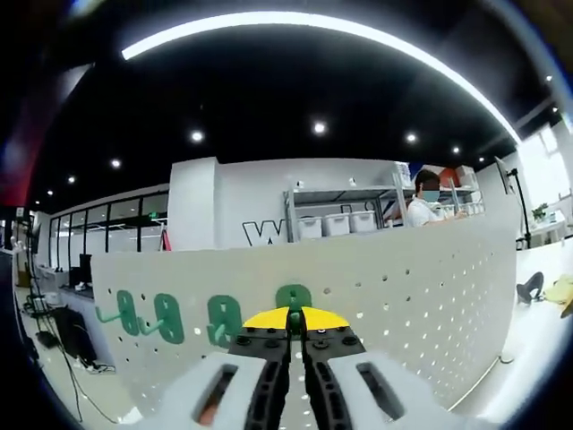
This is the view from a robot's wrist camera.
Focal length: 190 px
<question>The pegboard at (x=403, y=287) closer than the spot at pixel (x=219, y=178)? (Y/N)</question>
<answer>Y</answer>
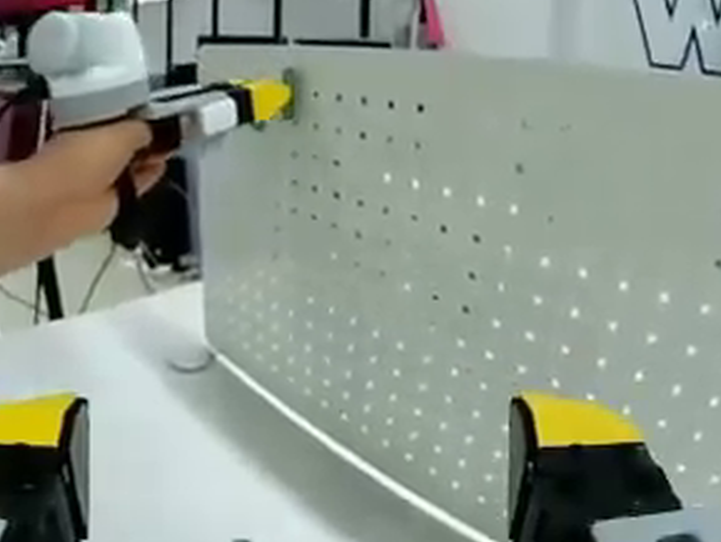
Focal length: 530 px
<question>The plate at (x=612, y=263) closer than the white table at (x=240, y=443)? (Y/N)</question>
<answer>Y</answer>
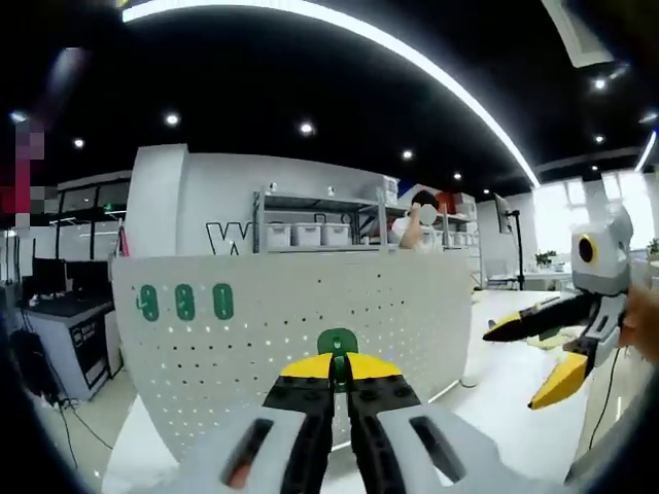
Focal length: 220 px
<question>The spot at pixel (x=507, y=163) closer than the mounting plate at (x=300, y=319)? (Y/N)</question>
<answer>N</answer>
